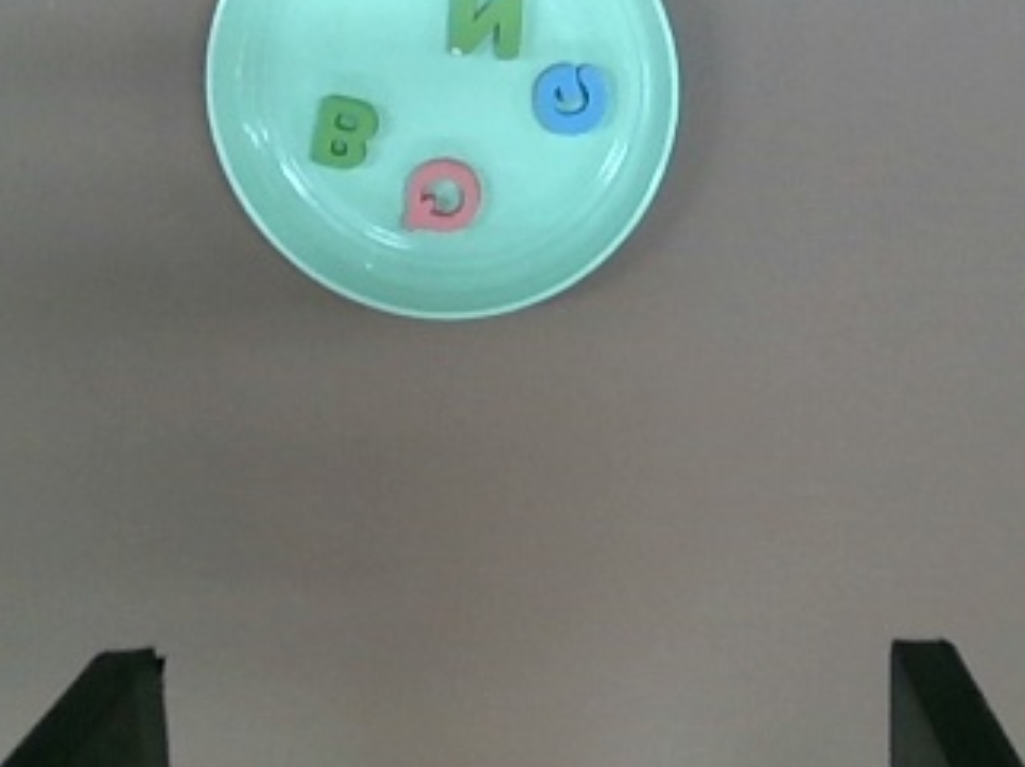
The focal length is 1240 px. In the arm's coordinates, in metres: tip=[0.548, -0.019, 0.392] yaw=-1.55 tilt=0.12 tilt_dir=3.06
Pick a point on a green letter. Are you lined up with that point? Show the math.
Green letter: pixel (479, 20)
Going straight down, the gripper lands at: (586, 143)
Gap right in the image ≈ -0.045 m
Gap up in the image ≈ 0.055 m
Image right, in the arm's axes = (cos(yaw), sin(yaw)) = (cos(-1.55), sin(-1.55)) = (0.021, -1.000)
Image up, in the arm's axes = (-sin(yaw), cos(yaw)) = (1.000, 0.021)
Move = gap right × image right + gap up × image up = -0.045 × (0.021, -1.000) + 0.055 × (1.000, 0.021) = (0.054, 0.046) m
Target = tip + move = (0.548, -0.019) + (0.054, 0.046) = (0.602, 0.027) m
Distance to move = √(0.054² + 0.046²) = 0.071 m
Lined up (within 0.02 m)? 0.071 ≥ 0.02, so no
